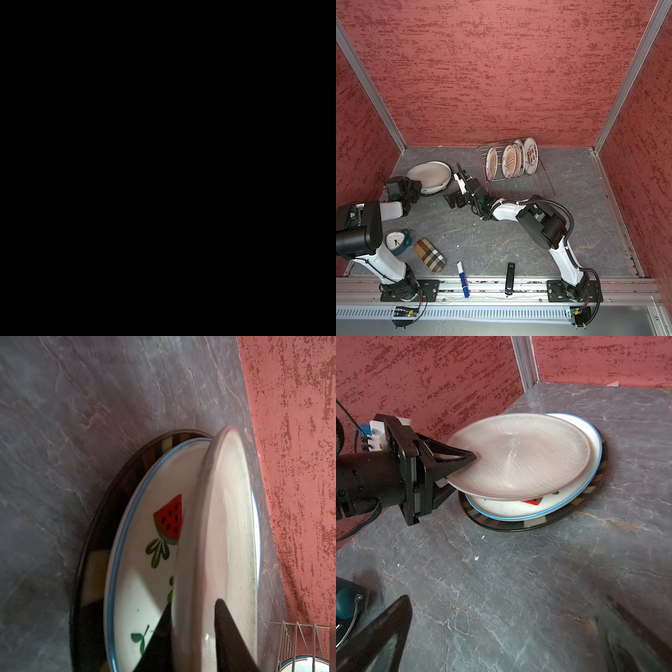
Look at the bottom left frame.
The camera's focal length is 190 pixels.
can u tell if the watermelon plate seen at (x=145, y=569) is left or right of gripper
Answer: Left
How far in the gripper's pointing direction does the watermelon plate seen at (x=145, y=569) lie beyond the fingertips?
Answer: About 0.028 meters
